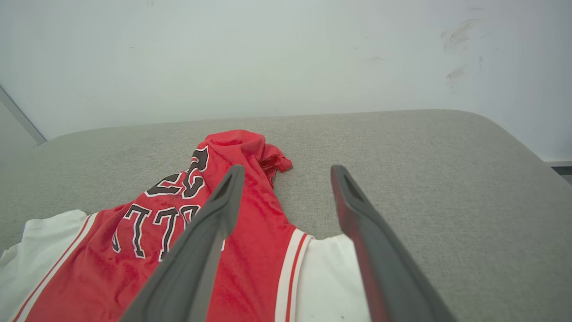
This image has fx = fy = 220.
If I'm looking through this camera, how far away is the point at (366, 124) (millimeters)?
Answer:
about 416 millimeters
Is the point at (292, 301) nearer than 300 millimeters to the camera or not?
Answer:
yes
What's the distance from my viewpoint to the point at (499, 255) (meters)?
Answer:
about 0.205 meters
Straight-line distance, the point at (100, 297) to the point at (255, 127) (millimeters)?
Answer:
about 342 millimeters
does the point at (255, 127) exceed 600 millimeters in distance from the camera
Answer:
no
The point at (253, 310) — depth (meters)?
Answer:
about 0.186 meters
